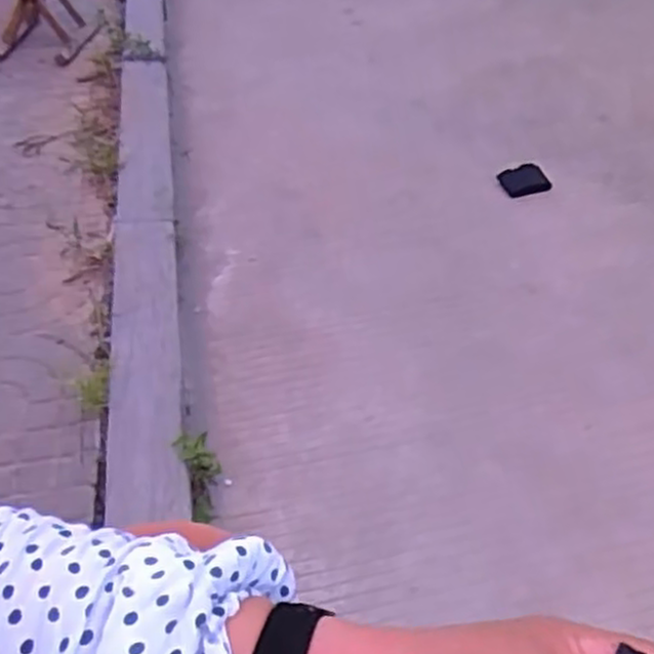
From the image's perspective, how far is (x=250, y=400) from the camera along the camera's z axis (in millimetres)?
1244

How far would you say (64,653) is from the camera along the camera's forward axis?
280 millimetres

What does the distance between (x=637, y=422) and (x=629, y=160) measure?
85.6 cm

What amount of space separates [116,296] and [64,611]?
1.024m

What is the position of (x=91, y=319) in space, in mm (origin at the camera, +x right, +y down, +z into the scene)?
(-377, -13, 1209)

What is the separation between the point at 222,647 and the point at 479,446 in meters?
0.926

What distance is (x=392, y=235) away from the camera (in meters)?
1.552

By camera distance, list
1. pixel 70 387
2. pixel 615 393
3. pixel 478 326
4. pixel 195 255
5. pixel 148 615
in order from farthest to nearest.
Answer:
pixel 195 255 → pixel 478 326 → pixel 615 393 → pixel 70 387 → pixel 148 615

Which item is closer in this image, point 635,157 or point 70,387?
point 70,387

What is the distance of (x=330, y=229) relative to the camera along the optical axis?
155.7 cm

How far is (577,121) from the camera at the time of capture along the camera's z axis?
1752 mm

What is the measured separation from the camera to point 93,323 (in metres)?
1.205

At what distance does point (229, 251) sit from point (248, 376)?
355 millimetres

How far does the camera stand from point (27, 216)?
56.37 inches

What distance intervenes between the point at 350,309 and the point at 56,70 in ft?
3.544

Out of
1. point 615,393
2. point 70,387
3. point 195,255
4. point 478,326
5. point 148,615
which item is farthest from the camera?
point 195,255

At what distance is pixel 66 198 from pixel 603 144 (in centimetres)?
121.8

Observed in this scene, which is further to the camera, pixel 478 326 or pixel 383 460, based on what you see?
pixel 478 326

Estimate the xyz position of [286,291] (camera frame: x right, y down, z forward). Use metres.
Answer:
(-0.076, -0.067, 1.419)

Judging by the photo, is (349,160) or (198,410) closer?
(198,410)

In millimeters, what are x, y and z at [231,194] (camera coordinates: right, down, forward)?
(-217, -301, 1702)

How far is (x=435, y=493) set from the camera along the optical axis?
1.115 m

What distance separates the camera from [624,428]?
45.44 inches
